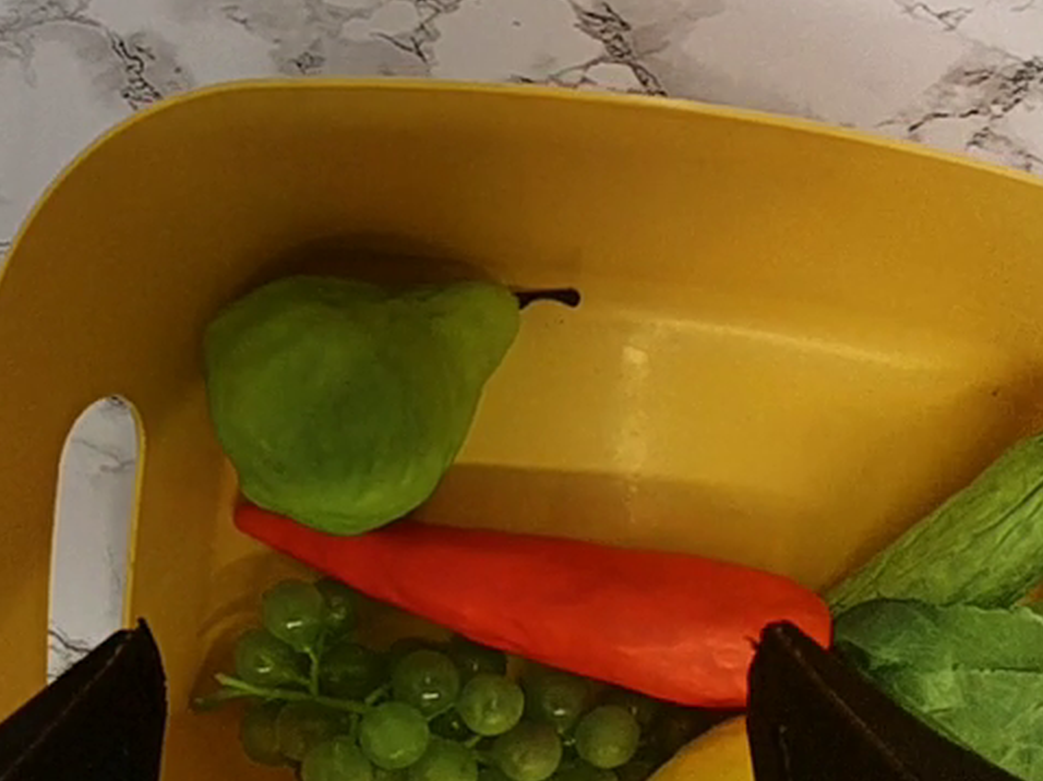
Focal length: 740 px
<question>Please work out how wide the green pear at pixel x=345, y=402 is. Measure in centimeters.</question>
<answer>Probably around 7 centimeters.</answer>
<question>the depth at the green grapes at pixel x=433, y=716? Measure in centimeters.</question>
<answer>Roughly 18 centimeters.</answer>
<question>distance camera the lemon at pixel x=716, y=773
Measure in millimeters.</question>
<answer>About 148 millimeters.</answer>
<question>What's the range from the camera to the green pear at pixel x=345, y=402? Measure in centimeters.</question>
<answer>Roughly 16 centimeters.</answer>
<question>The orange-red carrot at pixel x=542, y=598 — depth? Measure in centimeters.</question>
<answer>Approximately 18 centimeters.</answer>
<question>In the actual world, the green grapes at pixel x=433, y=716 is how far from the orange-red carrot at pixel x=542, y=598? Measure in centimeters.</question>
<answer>Roughly 5 centimeters.</answer>
